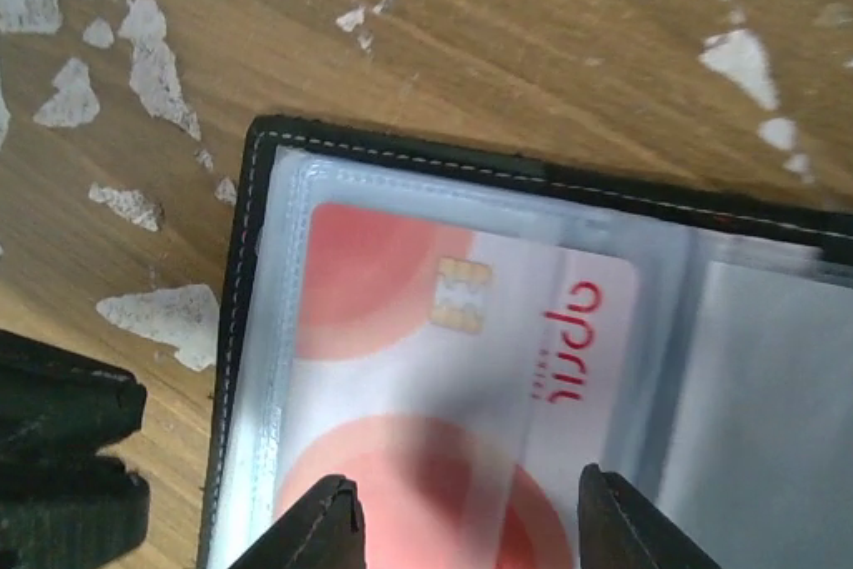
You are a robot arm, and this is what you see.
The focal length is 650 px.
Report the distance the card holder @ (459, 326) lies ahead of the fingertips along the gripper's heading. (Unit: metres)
0.019 m

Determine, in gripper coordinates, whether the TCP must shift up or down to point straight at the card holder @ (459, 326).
up

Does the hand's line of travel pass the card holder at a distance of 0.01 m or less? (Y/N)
N

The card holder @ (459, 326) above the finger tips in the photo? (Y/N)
Y

